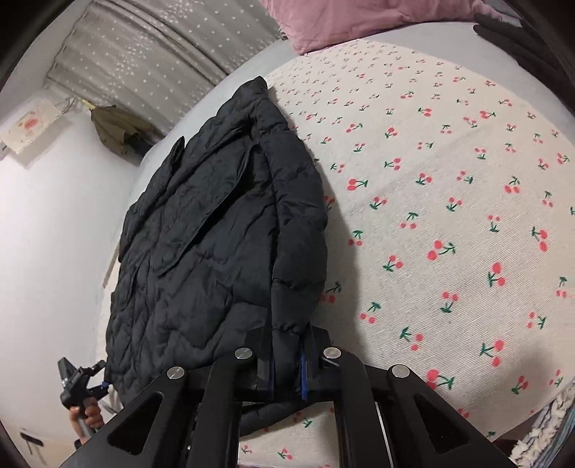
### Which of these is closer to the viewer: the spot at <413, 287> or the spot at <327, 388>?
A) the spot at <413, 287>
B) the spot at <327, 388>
B)

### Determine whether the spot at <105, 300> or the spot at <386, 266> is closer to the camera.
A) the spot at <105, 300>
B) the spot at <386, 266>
B)

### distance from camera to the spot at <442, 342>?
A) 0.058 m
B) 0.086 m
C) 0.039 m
B)

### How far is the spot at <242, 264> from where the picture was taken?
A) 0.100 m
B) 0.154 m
B)

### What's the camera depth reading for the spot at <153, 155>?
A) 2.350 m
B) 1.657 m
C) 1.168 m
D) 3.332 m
C)

